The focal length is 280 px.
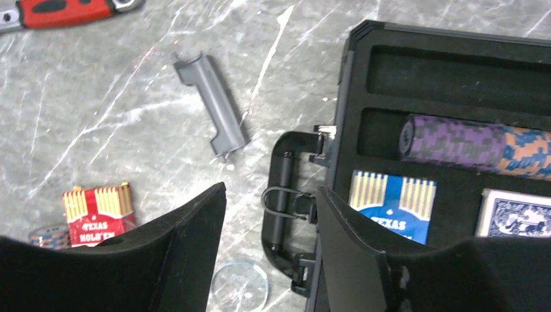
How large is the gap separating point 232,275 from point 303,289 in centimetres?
9.3

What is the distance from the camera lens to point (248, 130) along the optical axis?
0.297 m

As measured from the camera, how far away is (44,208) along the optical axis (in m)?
0.329

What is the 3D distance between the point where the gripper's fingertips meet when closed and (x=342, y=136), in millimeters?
109

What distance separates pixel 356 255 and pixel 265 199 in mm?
215

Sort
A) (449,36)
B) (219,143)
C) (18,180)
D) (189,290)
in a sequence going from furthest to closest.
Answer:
1. (18,180)
2. (219,143)
3. (449,36)
4. (189,290)

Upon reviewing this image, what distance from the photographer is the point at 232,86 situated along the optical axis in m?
0.294

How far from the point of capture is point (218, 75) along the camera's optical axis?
294mm

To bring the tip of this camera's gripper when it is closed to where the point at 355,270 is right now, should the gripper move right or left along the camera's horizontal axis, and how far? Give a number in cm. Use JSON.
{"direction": "right", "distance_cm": 2.5}

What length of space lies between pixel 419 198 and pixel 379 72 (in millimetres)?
113

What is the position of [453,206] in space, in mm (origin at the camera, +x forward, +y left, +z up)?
(231, -143, -43)

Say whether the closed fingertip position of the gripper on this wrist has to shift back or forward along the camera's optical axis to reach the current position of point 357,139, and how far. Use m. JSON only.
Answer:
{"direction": "forward", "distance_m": 0.090}

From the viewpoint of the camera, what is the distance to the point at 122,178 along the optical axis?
316 mm

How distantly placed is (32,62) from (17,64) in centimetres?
1.8

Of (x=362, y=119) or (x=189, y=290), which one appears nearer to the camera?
(x=189, y=290)

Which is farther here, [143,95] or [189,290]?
[143,95]

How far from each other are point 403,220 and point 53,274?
0.232m

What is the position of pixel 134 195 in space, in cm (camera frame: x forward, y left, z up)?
(31.6, 16.5, -4.6)

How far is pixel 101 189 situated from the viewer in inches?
11.73

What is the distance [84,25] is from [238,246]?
0.962 feet

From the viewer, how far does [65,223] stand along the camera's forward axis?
32.7cm

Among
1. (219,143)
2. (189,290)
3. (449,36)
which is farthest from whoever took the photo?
(219,143)

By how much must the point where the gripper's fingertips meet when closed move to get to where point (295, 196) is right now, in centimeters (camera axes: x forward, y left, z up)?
(13.3, -2.1, -2.3)

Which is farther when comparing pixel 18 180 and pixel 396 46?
pixel 18 180

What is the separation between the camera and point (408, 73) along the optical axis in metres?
0.248

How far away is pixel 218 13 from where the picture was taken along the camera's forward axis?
28.9 centimetres

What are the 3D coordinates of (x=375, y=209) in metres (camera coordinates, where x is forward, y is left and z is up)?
(0.230, -0.077, -0.045)
